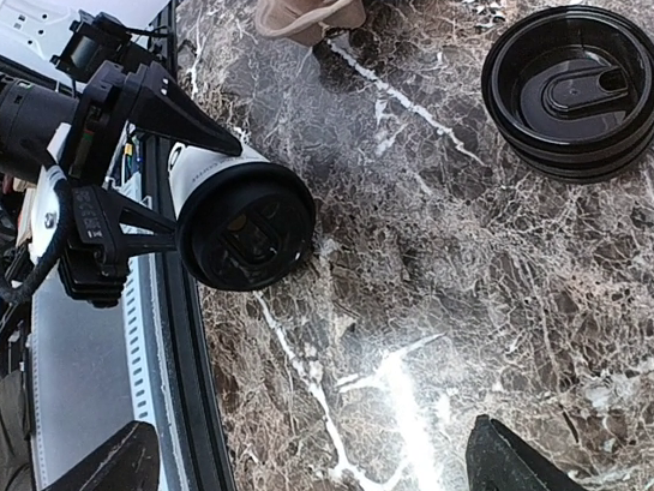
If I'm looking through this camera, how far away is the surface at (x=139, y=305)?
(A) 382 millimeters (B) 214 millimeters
(A)
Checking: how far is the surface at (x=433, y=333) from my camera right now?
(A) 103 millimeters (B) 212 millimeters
(B)
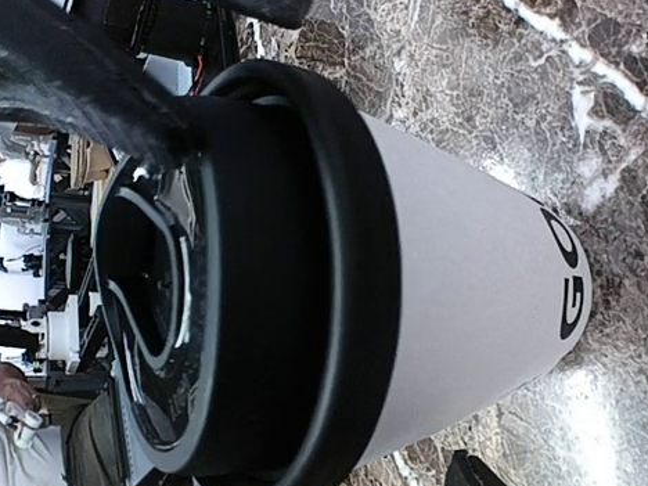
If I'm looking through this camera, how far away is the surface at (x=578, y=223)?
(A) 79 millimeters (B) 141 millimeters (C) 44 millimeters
(B)
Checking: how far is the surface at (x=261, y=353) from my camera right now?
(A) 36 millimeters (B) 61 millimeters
(B)
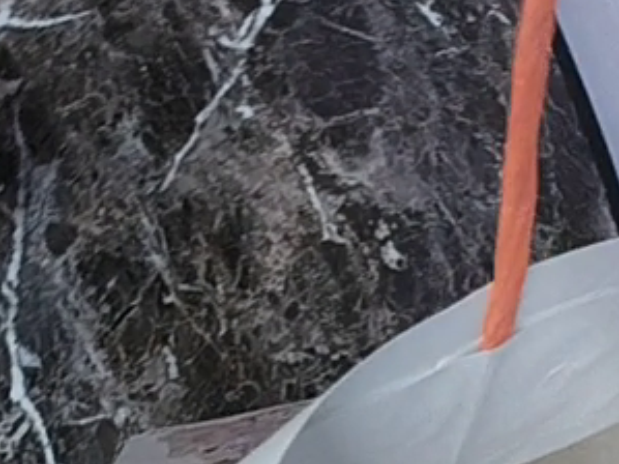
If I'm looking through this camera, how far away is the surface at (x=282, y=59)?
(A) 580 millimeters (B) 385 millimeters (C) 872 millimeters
(B)
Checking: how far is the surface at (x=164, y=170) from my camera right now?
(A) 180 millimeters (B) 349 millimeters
(B)
